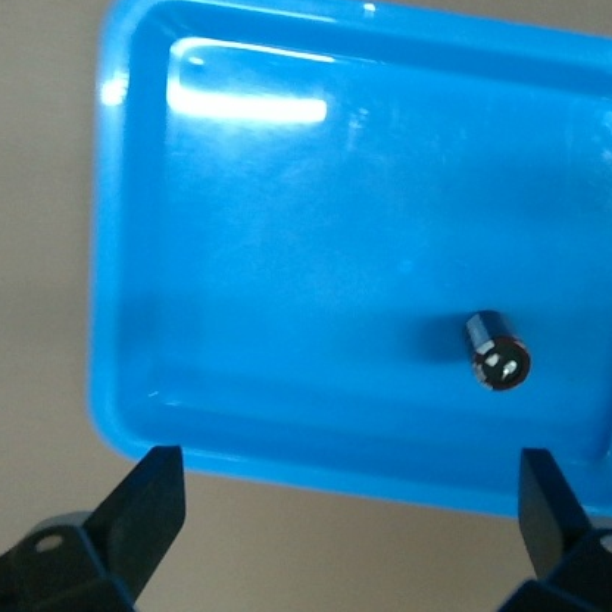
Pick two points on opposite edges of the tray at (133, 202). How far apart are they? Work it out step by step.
Physical span ~ 26.1 cm
Edges: (371, 496), (444, 13)
Span in the image = sqrt((444 - 371)**2 + (496 - 13)**2) = 488 px
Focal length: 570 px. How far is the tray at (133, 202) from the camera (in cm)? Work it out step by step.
Depth = focal length * physical span / span in the image = 570 * 26.1 / 488 = 30.5 cm
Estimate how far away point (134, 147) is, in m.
0.29
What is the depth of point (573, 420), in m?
0.35
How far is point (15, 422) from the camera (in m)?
0.35
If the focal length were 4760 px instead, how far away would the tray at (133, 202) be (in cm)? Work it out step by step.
Depth = focal length * physical span / span in the image = 4760 * 26.1 / 488 = 254.6 cm
